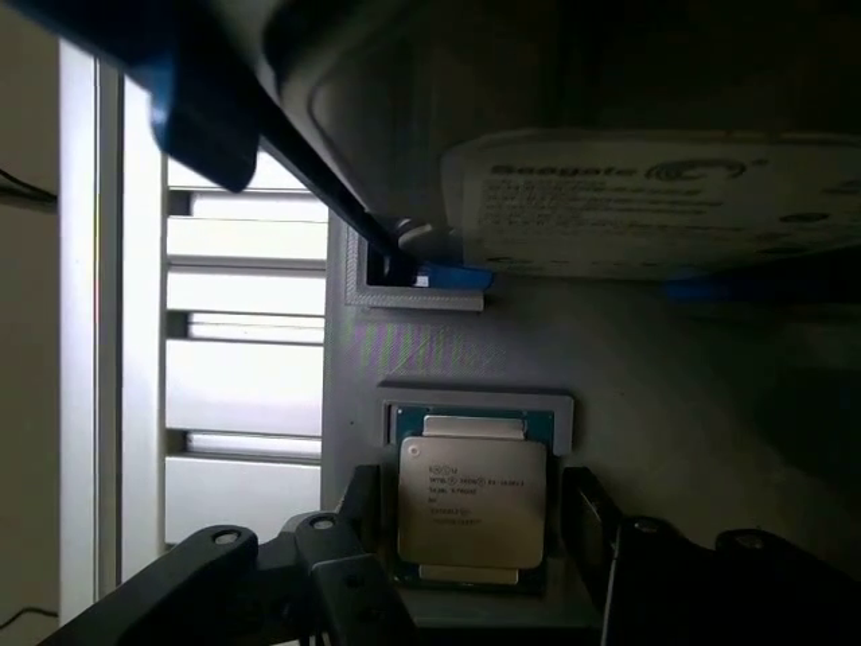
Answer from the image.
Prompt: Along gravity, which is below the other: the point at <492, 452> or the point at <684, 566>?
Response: the point at <492, 452>

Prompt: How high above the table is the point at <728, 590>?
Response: 70 mm

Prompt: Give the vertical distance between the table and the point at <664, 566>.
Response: 68 mm

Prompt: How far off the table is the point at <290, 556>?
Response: 68 mm

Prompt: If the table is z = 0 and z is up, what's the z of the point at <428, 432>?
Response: 17 mm

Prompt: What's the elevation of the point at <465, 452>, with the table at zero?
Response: 18 mm

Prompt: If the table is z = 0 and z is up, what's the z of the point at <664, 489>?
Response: 0 mm

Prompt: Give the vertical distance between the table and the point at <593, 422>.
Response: 0 mm

